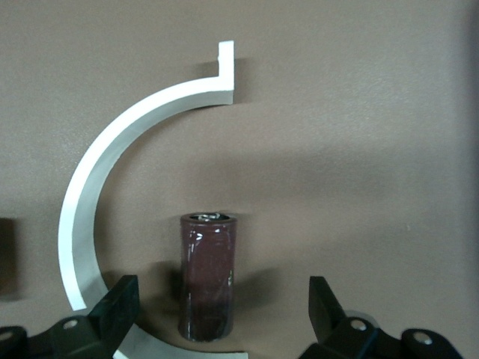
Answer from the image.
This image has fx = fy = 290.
The dark maroon electrolytic capacitor at (209, 277) sits 143 mm from the camera.
In the wrist camera view, aligning the jaws with the dark maroon electrolytic capacitor at (209, 277) takes a move of 6 mm left and 18 mm up.
